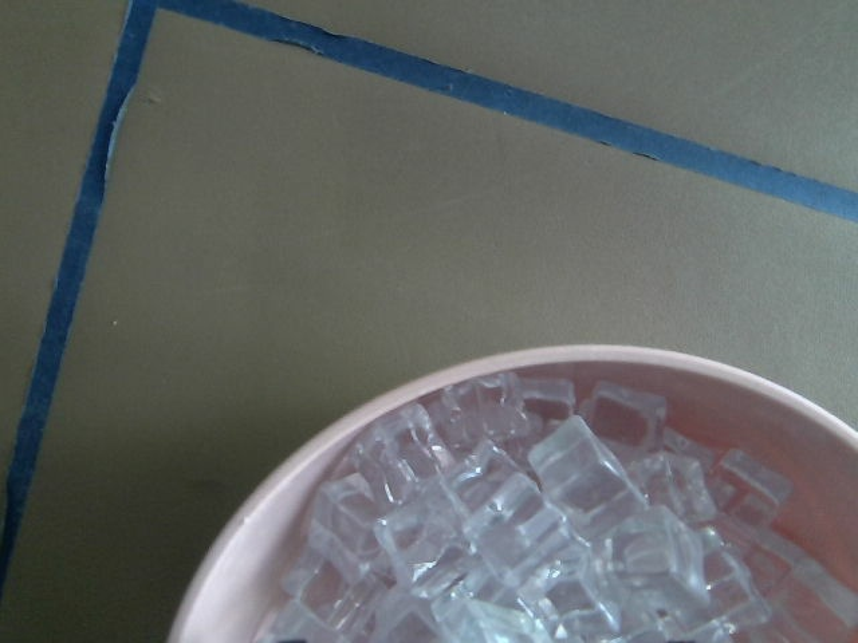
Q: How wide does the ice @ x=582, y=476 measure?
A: I'd estimate 29 millimetres.
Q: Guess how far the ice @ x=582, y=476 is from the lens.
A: Estimated at 174 millimetres.
